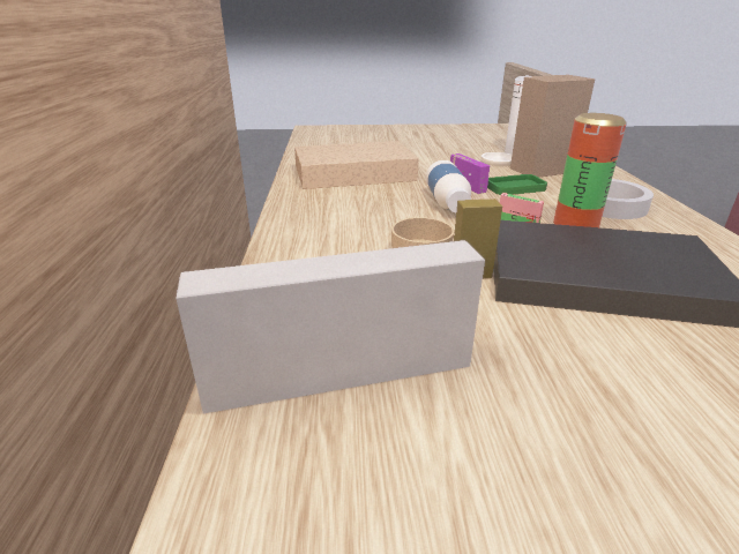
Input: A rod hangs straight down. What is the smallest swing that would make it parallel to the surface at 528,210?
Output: about 0 degrees
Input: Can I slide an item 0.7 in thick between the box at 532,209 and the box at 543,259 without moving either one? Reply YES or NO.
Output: YES
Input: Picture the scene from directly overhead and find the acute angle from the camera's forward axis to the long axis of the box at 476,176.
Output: about 27 degrees
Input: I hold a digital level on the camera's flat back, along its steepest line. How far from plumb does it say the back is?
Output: about 30 degrees
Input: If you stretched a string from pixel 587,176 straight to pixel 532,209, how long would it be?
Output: about 2.7 in
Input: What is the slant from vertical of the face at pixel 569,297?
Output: about 0 degrees
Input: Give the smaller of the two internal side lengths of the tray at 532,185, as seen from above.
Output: about 1.7 in
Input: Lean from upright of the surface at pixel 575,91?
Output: about 0 degrees
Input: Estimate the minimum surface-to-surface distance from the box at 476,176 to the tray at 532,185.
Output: about 0.4 in
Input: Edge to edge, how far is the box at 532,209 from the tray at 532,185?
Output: about 4.2 in
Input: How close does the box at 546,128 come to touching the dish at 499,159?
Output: about 0.3 in
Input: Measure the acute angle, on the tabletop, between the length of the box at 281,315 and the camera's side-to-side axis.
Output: about 15 degrees
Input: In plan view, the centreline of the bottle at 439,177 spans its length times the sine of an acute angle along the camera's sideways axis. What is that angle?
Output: about 4 degrees
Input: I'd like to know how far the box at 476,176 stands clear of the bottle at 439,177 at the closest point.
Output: about 0.8 in
